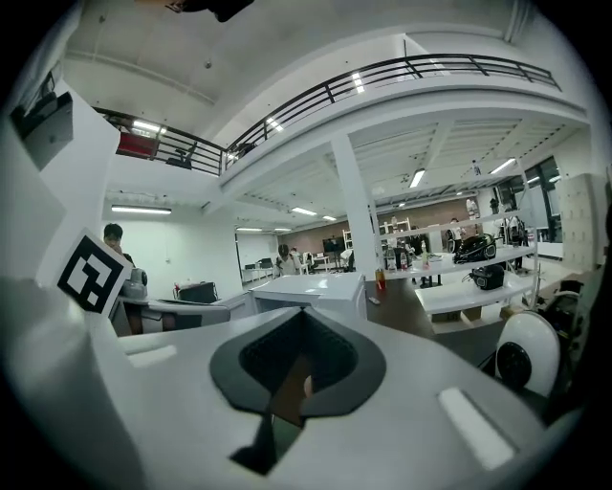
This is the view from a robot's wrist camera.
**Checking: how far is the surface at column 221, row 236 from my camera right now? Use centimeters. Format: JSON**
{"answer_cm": 361.6}

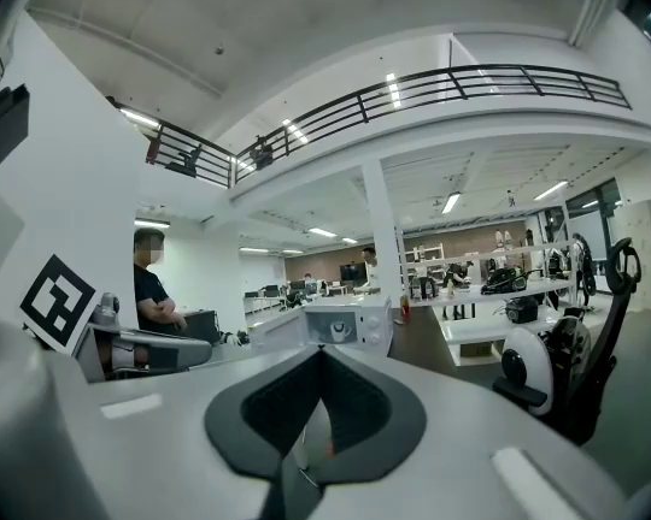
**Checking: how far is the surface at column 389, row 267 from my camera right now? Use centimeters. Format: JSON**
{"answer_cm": 170.5}

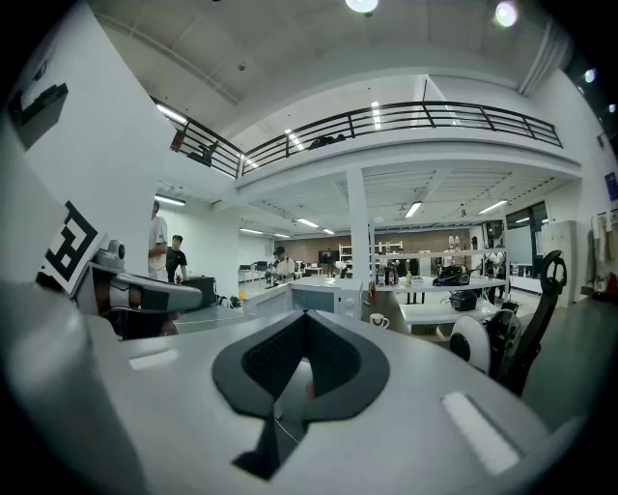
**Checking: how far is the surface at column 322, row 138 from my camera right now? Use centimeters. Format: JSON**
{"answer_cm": 223.6}

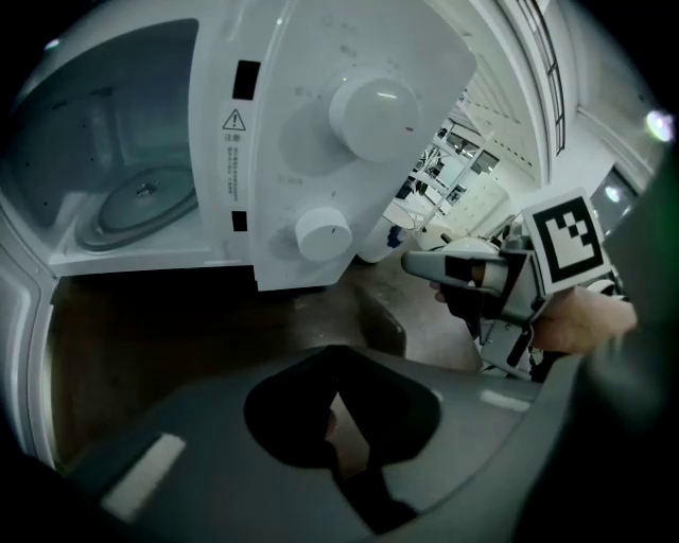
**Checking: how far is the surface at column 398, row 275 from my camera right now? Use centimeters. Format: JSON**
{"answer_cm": 28.0}

